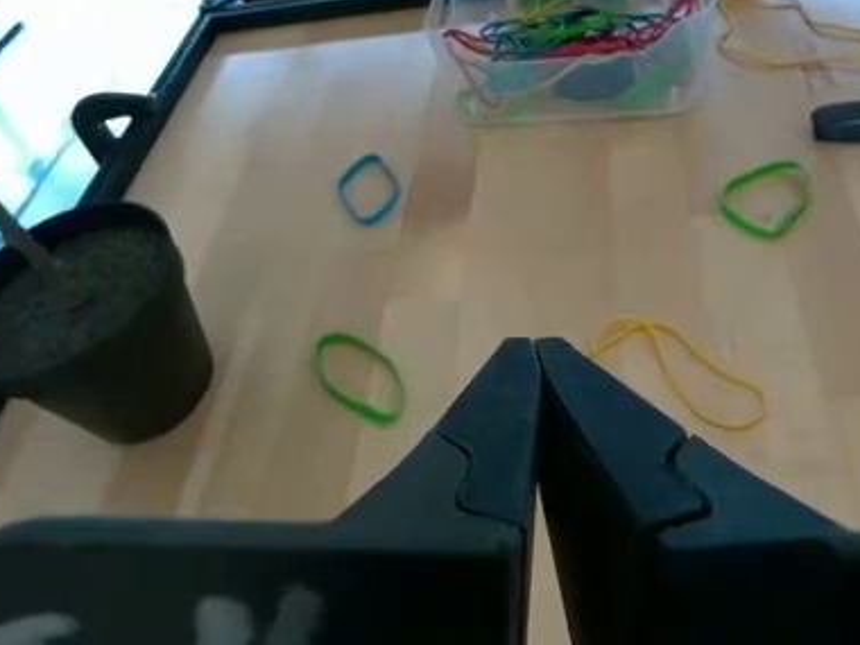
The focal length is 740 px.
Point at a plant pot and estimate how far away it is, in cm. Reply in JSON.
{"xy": [78, 338], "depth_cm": 36.8}
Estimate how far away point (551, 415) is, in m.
0.086
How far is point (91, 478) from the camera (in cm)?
41.0
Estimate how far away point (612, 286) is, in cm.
43.2
